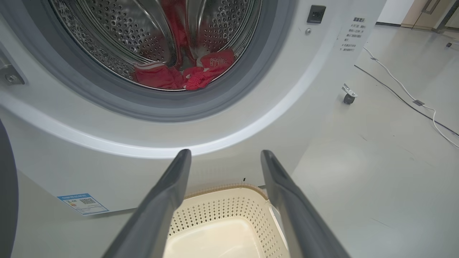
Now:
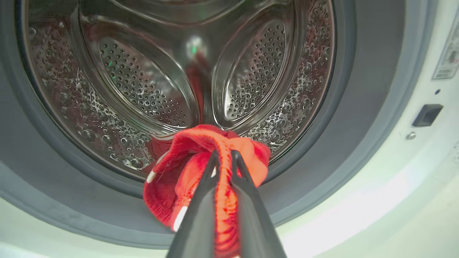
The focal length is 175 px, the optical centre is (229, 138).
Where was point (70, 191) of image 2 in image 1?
[82, 69]
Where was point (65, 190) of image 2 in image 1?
[79, 68]
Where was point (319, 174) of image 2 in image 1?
[248, 59]
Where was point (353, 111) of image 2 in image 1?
[265, 9]
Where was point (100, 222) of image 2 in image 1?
[105, 91]
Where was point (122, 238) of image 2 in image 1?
[121, 105]
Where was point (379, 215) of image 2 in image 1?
[295, 97]
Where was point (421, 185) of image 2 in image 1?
[321, 73]
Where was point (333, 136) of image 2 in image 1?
[256, 31]
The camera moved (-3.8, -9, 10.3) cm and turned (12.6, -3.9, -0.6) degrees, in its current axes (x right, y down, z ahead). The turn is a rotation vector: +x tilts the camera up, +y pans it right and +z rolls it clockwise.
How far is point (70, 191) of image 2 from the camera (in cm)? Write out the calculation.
Same point in image 1: (82, 69)
Lens distortion: too large to triangulate
Estimated depth ≈ 15.2 cm
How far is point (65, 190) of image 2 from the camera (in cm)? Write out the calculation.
Same point in image 1: (79, 68)
Lens distortion: too large to triangulate
Estimated depth ≈ 14.8 cm
